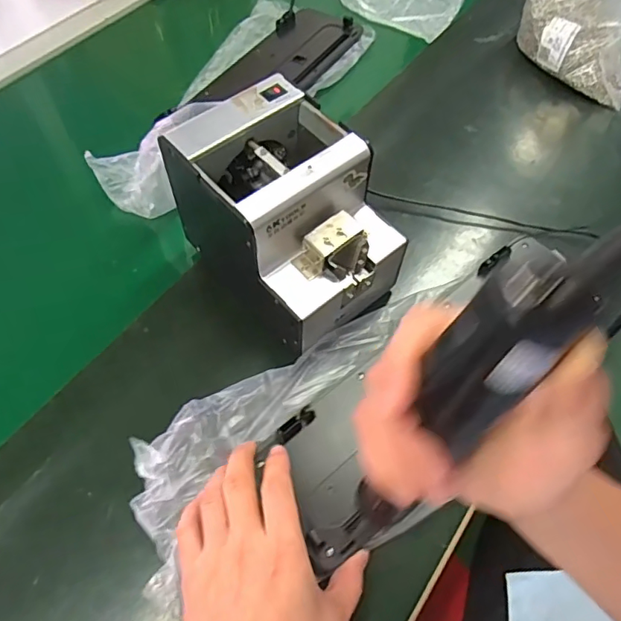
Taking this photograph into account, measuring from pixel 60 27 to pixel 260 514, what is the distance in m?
0.765

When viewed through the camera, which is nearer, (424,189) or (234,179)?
(234,179)

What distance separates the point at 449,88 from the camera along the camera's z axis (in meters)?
0.683

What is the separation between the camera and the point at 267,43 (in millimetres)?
719

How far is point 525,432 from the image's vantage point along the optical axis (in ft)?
0.744

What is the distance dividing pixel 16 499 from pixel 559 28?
0.785 m

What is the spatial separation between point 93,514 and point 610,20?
0.784 meters

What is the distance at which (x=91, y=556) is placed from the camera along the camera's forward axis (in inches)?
15.36

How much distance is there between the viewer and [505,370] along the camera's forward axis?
19.1 cm

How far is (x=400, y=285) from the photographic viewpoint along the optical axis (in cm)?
55.0

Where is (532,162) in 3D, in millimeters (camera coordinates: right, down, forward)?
(262, -175, 613)

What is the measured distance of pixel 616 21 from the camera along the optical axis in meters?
0.632

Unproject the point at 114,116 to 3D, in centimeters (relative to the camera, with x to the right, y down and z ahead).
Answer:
(-46.4, -45.8, 122.5)

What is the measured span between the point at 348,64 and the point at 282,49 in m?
0.092

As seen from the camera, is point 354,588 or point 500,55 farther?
point 500,55

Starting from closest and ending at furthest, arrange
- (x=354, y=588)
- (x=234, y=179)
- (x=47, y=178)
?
(x=354, y=588), (x=234, y=179), (x=47, y=178)

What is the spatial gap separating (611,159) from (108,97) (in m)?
1.060

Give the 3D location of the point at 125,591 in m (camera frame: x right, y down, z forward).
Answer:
(-0.135, 0.206, 0.380)

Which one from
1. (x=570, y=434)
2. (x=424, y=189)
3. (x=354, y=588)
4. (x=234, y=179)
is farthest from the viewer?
(x=424, y=189)

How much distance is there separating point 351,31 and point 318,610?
70.3 centimetres

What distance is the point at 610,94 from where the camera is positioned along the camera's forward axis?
657mm

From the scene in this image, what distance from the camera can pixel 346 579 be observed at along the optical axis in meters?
0.363

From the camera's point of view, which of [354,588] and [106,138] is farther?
[106,138]
